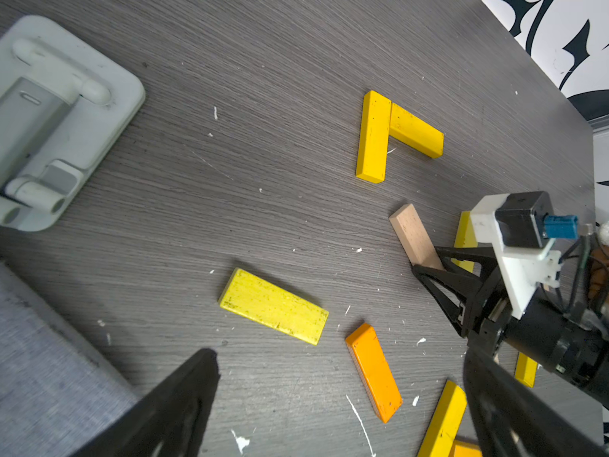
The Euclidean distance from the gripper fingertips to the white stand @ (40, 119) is 0.197 metres.
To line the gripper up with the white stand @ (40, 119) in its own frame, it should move 0.162 metres to the left and 0.071 metres up.
